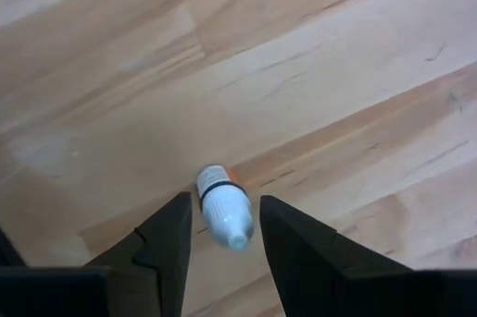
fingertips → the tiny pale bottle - 1 cm
